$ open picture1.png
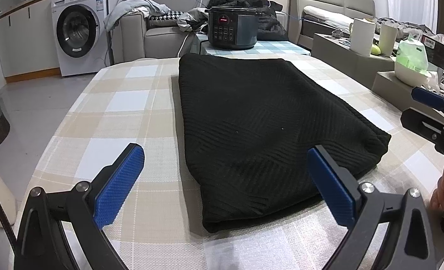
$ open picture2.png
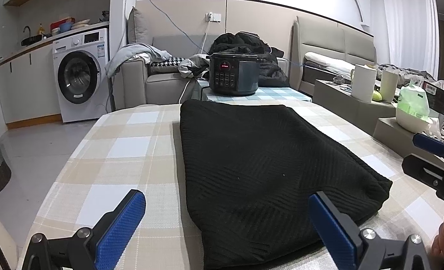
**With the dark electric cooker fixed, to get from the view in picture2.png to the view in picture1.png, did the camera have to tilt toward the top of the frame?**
no

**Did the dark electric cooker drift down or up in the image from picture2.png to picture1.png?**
up

